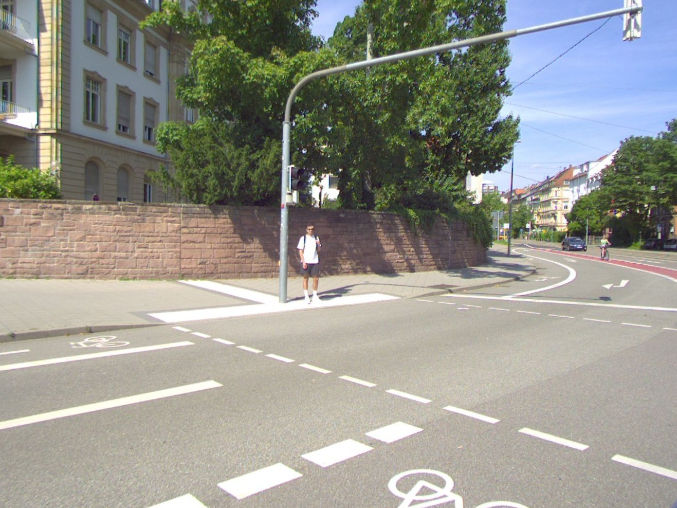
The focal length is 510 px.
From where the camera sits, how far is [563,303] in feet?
43.5

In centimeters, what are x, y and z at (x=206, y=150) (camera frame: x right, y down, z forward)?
(-418, -316, 1577)

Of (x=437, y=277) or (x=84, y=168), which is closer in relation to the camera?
(x=437, y=277)

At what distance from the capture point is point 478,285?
1765 cm

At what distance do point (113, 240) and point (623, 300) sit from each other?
14146 mm

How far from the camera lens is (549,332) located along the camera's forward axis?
890cm

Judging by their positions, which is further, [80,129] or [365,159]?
[80,129]

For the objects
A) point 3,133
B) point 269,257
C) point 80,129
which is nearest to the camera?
point 269,257

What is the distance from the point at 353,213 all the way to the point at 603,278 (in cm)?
1088

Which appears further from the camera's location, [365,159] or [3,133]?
[3,133]

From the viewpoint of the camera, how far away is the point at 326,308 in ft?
38.1

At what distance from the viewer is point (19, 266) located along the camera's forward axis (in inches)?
550

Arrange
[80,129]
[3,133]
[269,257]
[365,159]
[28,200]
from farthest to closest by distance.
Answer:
[80,129] → [3,133] → [365,159] → [269,257] → [28,200]

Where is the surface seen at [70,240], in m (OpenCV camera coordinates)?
(-7.90, -0.37, 14.38)

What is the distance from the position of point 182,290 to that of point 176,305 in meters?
2.41

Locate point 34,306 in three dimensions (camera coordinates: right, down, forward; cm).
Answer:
(-595, 99, 949)

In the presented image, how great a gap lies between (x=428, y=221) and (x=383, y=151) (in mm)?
3735

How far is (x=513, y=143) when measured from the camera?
1317 inches

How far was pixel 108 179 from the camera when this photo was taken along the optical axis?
1155 inches

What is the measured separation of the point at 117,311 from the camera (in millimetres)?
9612

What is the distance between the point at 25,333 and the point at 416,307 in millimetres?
7943

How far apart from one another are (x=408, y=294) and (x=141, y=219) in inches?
323

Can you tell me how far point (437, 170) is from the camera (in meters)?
33.2
